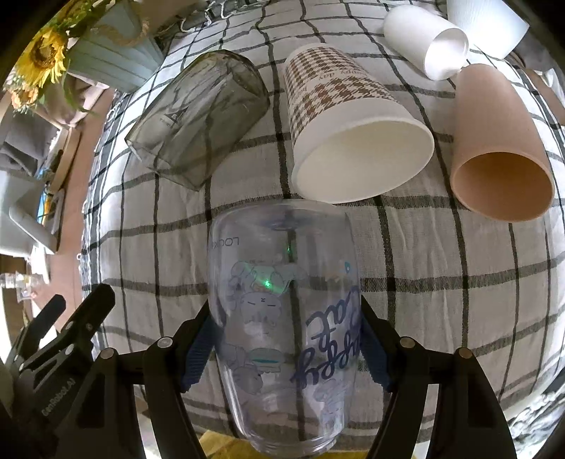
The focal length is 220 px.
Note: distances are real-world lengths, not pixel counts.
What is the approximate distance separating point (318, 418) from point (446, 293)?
106 mm

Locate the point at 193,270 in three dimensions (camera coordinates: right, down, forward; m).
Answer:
(-0.069, 0.021, 0.154)

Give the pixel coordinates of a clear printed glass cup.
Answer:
(283, 300)

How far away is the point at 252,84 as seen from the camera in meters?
0.115

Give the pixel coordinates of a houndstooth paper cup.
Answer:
[350,127]

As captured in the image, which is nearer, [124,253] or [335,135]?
[335,135]

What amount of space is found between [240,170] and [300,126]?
8.0 cm

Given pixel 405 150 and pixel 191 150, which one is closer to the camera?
pixel 405 150

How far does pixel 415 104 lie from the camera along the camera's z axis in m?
0.125

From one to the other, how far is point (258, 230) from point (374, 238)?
0.251ft

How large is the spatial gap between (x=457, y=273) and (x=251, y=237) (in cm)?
12.9

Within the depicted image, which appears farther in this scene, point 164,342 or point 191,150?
point 191,150

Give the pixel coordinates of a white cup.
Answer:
(427, 42)

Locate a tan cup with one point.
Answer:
(494,148)

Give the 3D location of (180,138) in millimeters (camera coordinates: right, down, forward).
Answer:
(-64, -63, 111)

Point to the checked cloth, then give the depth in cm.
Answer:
(441,282), 11.0 cm

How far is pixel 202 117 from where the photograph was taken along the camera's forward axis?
0.110 meters

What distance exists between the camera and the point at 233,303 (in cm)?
8.2

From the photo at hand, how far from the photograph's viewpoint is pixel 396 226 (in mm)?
122

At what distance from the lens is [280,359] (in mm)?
75

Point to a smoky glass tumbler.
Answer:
(198, 117)

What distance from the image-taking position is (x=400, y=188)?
124 mm

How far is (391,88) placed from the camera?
0.431 ft
